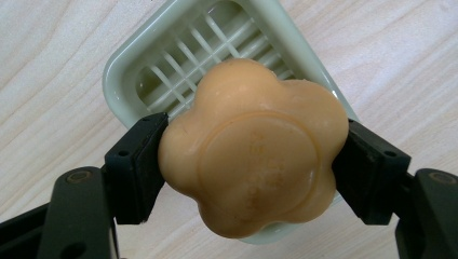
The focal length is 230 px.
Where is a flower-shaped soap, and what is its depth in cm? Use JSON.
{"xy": [250, 148], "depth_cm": 7.1}
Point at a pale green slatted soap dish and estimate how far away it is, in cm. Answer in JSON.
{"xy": [199, 32], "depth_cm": 11.3}
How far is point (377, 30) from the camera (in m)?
0.126
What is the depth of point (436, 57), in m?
0.130
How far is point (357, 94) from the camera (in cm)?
13.6
